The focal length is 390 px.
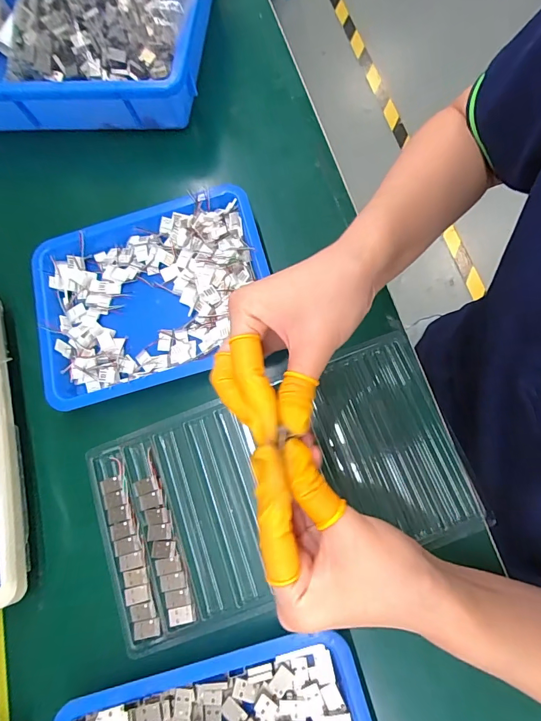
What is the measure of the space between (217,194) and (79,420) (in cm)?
25.2

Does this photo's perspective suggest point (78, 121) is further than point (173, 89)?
Yes

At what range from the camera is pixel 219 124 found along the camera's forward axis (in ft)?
1.437

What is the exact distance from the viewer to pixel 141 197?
45.9 centimetres

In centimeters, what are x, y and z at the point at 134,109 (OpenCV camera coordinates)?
(-13.9, -25.6, 39.4)

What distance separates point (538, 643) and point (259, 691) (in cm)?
18.5

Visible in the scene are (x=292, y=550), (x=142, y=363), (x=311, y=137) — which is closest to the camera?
(x=292, y=550)

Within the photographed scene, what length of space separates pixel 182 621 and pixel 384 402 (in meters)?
0.233

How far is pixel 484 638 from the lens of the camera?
0.198 metres

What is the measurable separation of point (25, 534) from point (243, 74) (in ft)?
1.715

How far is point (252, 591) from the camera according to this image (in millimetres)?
295

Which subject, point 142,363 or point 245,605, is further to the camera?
point 142,363

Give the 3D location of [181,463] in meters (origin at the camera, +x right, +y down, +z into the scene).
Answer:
(-0.076, 0.088, 0.329)

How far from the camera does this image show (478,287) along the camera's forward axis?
111.8cm

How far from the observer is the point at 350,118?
4.595 feet

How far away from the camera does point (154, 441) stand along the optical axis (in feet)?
1.101

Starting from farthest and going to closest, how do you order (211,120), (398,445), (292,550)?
(211,120) > (398,445) > (292,550)

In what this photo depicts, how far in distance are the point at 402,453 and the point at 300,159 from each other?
305 mm

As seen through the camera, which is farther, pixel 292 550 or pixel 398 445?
pixel 398 445

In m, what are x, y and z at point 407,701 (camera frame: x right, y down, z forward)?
(0.098, 0.244, 0.277)

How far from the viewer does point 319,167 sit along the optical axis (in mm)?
392

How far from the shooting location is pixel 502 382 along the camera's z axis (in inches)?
10.47

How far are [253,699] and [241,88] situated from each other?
0.578 meters
